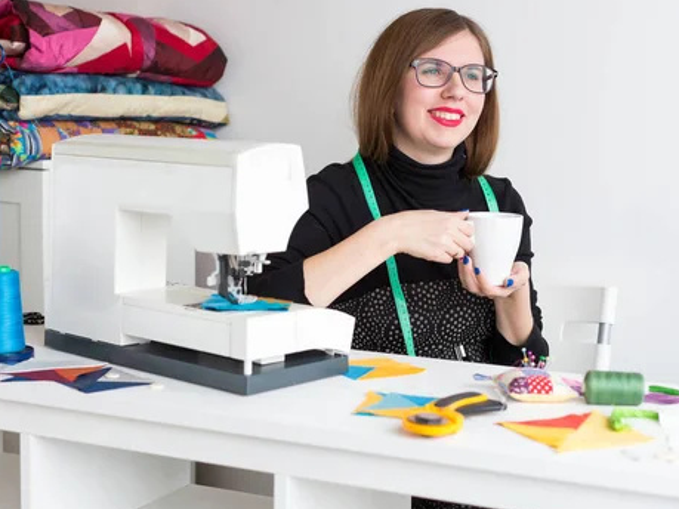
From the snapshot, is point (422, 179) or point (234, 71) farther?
point (234, 71)

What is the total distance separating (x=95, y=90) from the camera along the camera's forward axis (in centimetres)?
276

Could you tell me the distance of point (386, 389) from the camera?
1452 millimetres

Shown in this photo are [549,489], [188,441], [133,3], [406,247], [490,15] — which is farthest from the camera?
[133,3]

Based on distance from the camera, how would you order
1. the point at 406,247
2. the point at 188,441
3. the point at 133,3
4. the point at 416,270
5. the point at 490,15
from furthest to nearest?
the point at 133,3, the point at 490,15, the point at 416,270, the point at 406,247, the point at 188,441

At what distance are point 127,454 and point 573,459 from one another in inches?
30.1

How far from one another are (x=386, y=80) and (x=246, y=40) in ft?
3.48

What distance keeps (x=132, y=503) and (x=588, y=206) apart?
1.43 metres

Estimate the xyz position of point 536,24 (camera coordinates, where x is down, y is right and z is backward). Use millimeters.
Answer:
(-570, 487, -2632)

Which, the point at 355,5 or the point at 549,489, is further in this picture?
the point at 355,5

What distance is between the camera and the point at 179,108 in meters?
2.96

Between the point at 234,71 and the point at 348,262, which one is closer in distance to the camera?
the point at 348,262

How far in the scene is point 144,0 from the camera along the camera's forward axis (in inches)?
126

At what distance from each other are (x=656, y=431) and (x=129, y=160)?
31.9 inches

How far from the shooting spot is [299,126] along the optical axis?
2995 mm

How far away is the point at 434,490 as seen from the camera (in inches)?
47.6

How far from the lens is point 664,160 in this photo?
2525mm

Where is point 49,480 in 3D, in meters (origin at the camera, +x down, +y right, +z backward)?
(0.31, -0.40, -1.50)

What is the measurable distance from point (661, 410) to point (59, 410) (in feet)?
2.59

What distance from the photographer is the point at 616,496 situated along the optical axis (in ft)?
3.69

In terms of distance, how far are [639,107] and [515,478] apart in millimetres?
1587

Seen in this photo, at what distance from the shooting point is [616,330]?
2648 mm

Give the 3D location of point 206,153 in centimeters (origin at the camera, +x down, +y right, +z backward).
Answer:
(-14, -18, -144)
